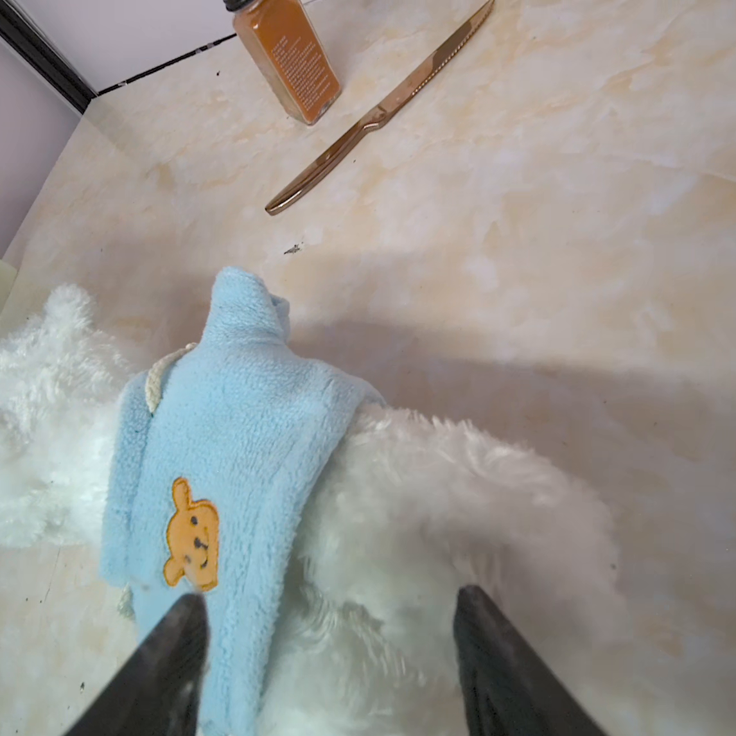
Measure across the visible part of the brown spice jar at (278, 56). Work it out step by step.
Real size ≈ 4.9 cm
Edge pixels: (258, 66), (317, 38)
Size in pixels = √((317 - 258)² + (66 - 38)²) = 65 px
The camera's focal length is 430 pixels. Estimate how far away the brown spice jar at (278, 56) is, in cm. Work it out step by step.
Depth = focal length · real size / size in pixels = 430 · 4.9 / 65 = 32.4 cm
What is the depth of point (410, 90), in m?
0.319
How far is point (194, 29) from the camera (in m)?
0.569
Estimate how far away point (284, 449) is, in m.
0.124
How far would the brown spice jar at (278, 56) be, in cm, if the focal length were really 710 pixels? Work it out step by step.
Depth = focal length · real size / size in pixels = 710 · 4.9 / 65 = 53.5 cm
